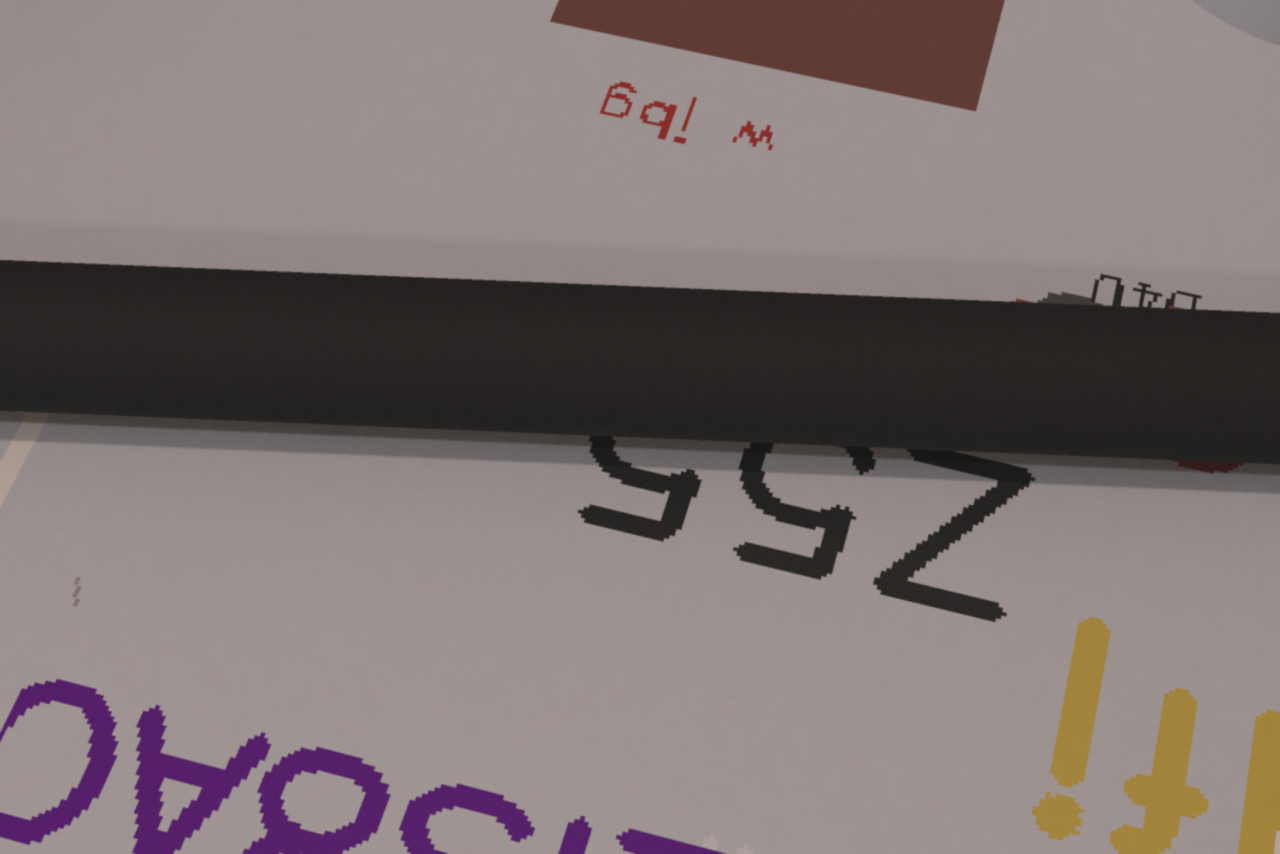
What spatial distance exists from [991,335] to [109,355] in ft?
0.46

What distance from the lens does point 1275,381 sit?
1.168ft

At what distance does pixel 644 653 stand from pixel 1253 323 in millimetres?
110

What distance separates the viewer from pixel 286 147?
41.2 cm

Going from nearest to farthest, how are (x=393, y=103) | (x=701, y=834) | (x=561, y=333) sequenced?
(x=701, y=834), (x=561, y=333), (x=393, y=103)

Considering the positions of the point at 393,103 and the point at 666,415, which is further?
the point at 393,103

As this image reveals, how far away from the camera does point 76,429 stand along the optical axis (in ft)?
1.23

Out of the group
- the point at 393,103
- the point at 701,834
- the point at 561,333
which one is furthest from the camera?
the point at 393,103

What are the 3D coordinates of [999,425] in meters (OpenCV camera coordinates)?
(0.057, 0.000, 0.359)

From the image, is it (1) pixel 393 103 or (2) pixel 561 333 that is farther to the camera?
(1) pixel 393 103

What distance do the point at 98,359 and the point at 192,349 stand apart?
1.5 centimetres

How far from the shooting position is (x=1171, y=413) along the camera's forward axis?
35.7 cm

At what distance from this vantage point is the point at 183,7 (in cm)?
43.2

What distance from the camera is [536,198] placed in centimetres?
40.6

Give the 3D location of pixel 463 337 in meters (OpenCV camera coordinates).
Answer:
(-0.028, -0.014, 0.357)

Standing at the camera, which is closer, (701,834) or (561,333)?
(701,834)

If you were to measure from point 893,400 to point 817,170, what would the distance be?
6.9 centimetres

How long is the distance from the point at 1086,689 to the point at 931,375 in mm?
54

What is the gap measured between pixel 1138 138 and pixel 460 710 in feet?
0.55

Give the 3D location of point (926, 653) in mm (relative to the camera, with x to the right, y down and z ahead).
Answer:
(45, 35, 354)

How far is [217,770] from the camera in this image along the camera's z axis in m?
0.34

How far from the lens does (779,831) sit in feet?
1.10

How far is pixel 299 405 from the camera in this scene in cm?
36.2
